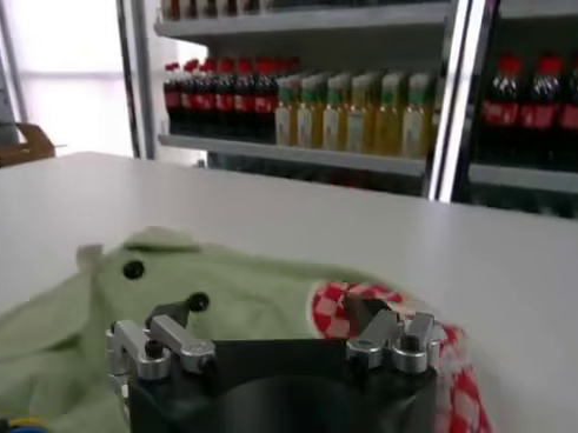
**Calculate the distance from the spot at pixel (22, 74) to the spot at pixel (245, 178). Report lengths in meters.**
2.766

**Judging from the image, how far is the spot at pixel (224, 175) from the spot at pixel (243, 62) (meters)?**
0.797

**Which is at a greater distance from the camera, the spot at pixel (22, 74) or the spot at pixel (244, 202)?**
spot at pixel (22, 74)

**how far between the spot at pixel (276, 195) and the spot at pixel (463, 194)
Report lengths in meters.**
0.602

**How far away does the spot at pixel (243, 62) sit from the point where this was shot (meters)?**
1.289

**Need depth of the spot at pixel (224, 175) from the camera. Report lengths in meters.**
0.628

**What depth would a depth sensor at the camera report for the spot at pixel (276, 195) (meters)?**
0.541

